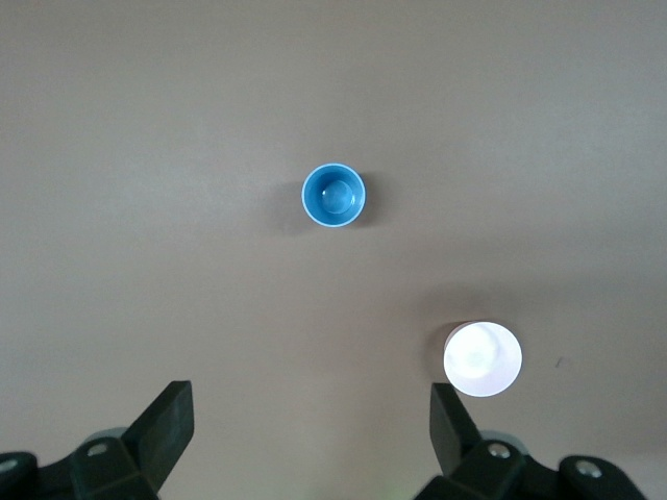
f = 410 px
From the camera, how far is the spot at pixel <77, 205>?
Approximately 64.4 centimetres.

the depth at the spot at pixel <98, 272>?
Approximately 65.6 centimetres.

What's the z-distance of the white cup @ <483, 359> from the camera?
Approximately 65.4 centimetres.

